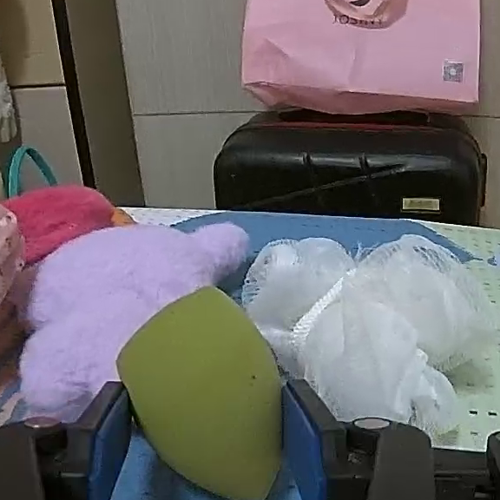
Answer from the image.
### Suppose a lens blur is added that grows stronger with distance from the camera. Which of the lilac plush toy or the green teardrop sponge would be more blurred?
The lilac plush toy.

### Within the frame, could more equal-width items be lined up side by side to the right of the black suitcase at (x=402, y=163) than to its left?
No.

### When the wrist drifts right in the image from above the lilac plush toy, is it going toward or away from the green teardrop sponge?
Toward.

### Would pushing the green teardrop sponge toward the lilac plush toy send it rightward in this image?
No.

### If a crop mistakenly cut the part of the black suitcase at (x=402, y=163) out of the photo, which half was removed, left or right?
Right.

